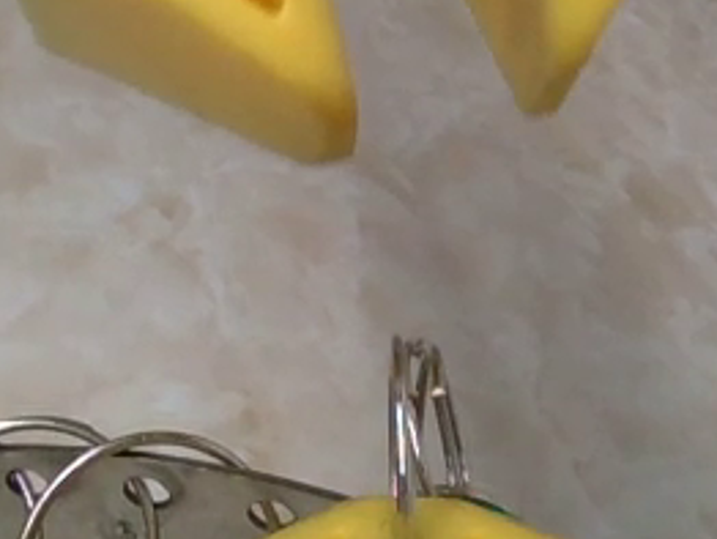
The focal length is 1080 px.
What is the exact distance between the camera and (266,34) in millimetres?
82

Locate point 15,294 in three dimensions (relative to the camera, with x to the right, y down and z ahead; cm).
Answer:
(-11.3, 0.7, 36.3)

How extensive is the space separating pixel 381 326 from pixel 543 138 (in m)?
0.167

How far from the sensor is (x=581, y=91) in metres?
0.563

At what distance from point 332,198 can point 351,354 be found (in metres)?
0.079

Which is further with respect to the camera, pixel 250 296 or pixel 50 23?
pixel 250 296

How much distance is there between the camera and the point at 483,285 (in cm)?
43.9

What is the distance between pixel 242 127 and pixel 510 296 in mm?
352

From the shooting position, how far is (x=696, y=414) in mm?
428

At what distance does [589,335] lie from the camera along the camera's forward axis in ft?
1.440

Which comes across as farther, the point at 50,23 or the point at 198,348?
the point at 198,348

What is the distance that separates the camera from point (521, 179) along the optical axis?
19.49 inches

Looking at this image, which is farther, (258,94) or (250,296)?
(250,296)

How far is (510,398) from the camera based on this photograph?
0.403 metres

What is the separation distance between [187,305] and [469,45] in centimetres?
24.8

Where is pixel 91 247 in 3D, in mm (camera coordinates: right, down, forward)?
(-94, -8, 387)

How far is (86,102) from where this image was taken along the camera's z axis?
1.427 ft
